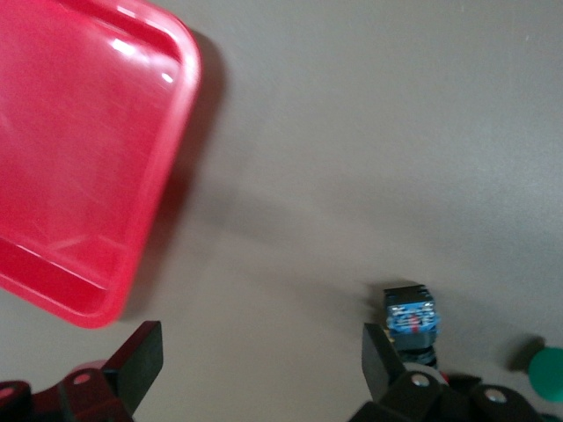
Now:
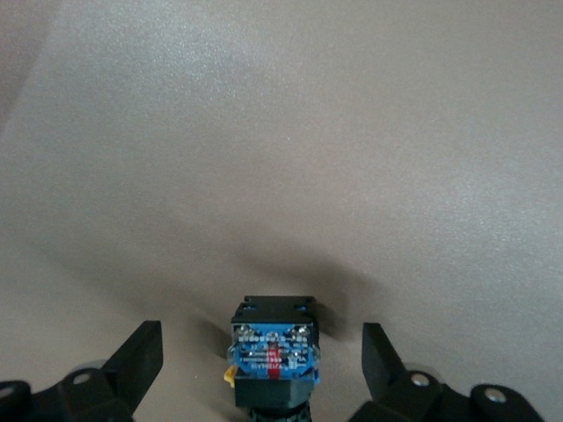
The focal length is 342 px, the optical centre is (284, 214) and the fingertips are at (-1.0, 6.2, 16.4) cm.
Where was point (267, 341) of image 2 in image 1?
[409, 313]
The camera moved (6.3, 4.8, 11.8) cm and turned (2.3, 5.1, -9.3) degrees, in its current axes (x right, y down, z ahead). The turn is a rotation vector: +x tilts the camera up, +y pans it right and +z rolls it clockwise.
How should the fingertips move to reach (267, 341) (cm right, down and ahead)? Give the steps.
Same point in image 1: (409, 313)
Lens distortion: small
With the camera's turn undone = (409, 313) rotated by (-2.3, -5.1, 9.3) degrees = (359, 342)
Shift in x = 359 - 267 = 92 px
Pixels from centre = 359 - 284 = 75 px
Depth = (focal length * move right - pixels from centre * move ahead) / shift = (342 * 6.3 - 75 * 11.8) / 92 = (2154.6 - 885) / 92 = 1269.6 / 92 = 13.8 cm
Right of the camera = (x - centre x) * depth / focal length = (267 - 284) * 13.8 / 342 = -0.7 cm
Down from the camera = (y - centre y) * depth / focal length = (341 - 214) * 13.8 / 342 = 5.1 cm
Offset = (right, down, depth) - fingertips = (-0.7, 5.1, 13.8) - (-1.0, 6.2, 16.4) = (0.3, -1.1, -2.6) cm
Between the fingers? maybe
